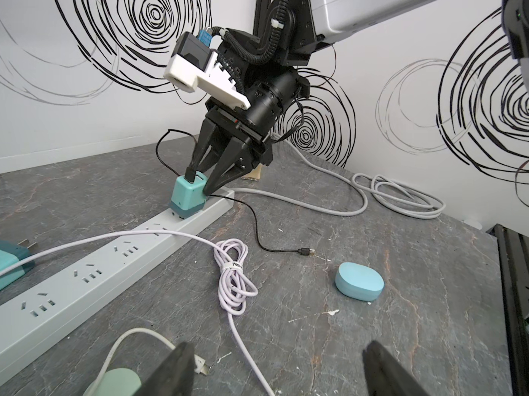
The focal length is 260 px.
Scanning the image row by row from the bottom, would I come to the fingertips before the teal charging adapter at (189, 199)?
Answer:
yes
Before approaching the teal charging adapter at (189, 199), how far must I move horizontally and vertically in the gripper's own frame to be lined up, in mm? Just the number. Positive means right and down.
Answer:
[-109, 52]
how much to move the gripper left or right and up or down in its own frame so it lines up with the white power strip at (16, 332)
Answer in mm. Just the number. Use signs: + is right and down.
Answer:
[-206, 88]
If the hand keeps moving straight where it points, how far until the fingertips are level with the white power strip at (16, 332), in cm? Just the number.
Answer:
7.4
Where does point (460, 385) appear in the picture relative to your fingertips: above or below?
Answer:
below
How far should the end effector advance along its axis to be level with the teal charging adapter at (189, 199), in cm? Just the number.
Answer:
22.4
